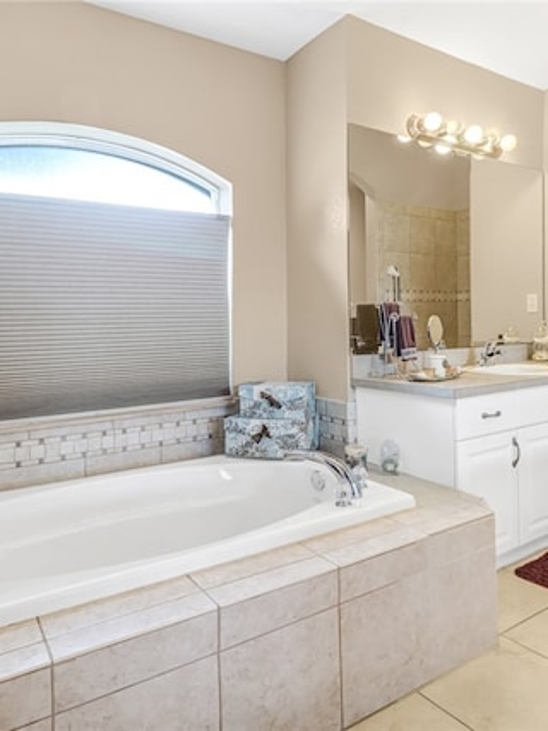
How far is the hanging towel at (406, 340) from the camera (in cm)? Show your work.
Opposite edges: (404, 314), (408, 359)
Actual span ≈ 21.9 cm
Apparent span = √((408 - 404)² + (359 - 314)²) = 45 px
Focal length ≈ 530 px
Depth = focal length · actual span / apparent span = 530 · 21.9 / 45 = 257.9 cm
